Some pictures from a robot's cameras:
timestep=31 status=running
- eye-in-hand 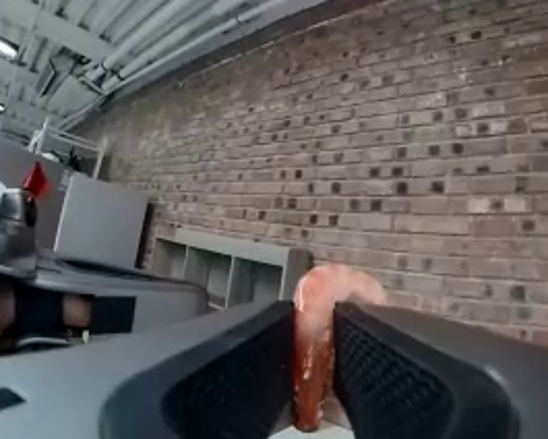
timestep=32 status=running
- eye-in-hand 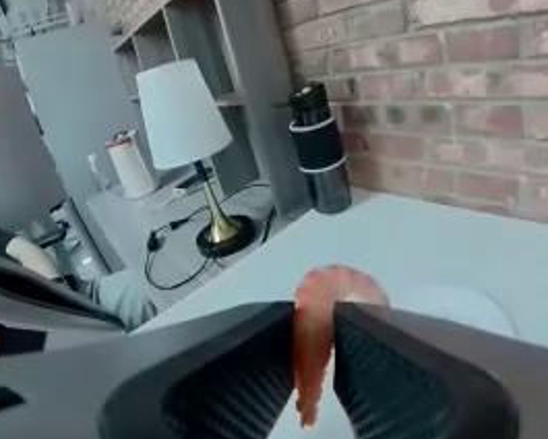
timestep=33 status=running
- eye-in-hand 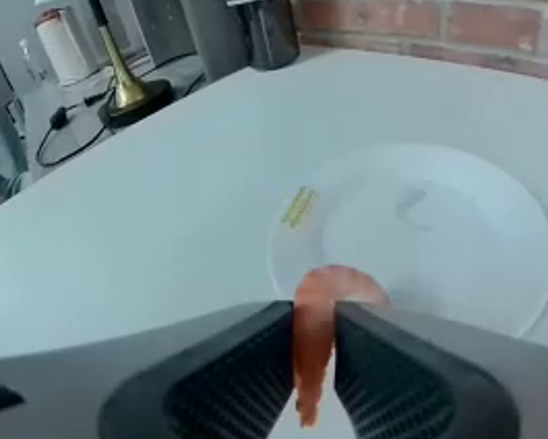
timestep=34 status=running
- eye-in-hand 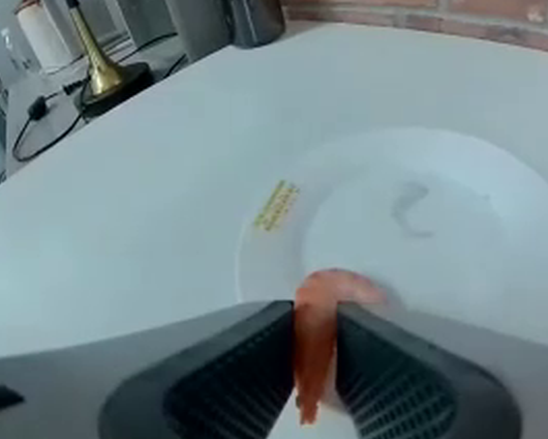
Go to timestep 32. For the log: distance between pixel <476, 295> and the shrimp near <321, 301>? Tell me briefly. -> They're about 12.5 in apart.
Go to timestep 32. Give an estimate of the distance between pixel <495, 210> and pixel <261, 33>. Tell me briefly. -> About 21.9 in.
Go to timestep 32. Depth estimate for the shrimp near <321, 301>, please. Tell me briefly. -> Depth: 4.9 in.
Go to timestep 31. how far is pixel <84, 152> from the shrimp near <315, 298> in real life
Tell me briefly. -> About 131.6 in, straight-line.
